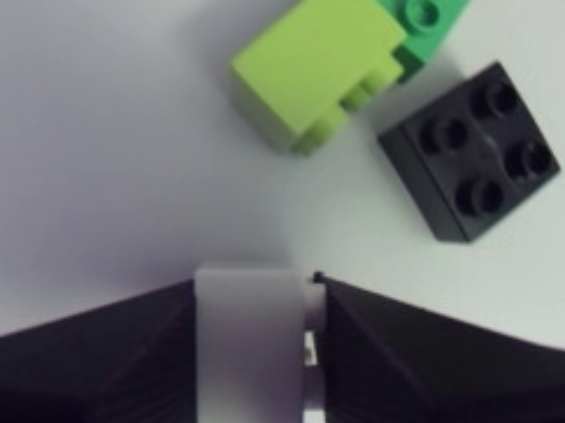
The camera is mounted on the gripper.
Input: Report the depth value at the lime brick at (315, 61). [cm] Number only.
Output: 9.8
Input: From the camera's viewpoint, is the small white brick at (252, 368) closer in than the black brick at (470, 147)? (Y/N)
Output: Y.
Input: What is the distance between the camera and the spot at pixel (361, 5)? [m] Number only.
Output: 0.099
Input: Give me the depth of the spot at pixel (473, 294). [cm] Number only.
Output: 13.2
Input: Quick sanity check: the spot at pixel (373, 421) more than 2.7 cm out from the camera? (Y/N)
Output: Y.
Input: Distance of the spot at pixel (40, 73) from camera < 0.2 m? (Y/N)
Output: Y.
